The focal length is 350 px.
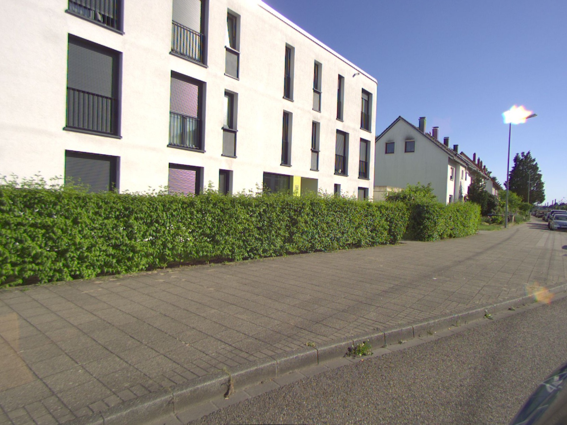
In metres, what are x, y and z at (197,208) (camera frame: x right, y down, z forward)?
(-1.81, -0.09, 7.34)

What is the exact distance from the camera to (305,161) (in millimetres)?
16749

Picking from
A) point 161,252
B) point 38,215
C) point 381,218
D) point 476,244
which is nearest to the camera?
point 38,215

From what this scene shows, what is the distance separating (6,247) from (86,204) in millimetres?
1222

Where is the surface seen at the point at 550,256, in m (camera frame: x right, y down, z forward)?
(8.17, 1.30, 11.13)

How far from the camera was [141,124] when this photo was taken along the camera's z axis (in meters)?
10.3

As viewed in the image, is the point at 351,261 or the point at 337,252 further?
the point at 337,252

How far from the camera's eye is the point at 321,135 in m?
17.7

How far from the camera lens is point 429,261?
8.85 meters

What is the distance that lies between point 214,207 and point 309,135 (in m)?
10.5

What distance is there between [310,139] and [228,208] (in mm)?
10163

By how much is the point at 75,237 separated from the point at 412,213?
41.7 feet

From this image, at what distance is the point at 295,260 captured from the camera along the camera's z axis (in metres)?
8.11

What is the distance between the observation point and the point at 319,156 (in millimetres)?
17693

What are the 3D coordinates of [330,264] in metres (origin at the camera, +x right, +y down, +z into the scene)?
(1.04, 1.10, 7.85)

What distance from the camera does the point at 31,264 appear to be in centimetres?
518

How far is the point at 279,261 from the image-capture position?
26.1 feet

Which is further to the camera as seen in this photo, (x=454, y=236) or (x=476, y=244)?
(x=454, y=236)

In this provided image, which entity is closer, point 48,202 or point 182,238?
point 48,202

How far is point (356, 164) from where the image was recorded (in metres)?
20.6

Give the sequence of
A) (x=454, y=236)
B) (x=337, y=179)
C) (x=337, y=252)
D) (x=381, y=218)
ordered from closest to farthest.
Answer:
(x=337, y=252) → (x=381, y=218) → (x=454, y=236) → (x=337, y=179)

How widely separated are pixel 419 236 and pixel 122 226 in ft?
39.6

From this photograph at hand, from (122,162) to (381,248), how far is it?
26.7 feet
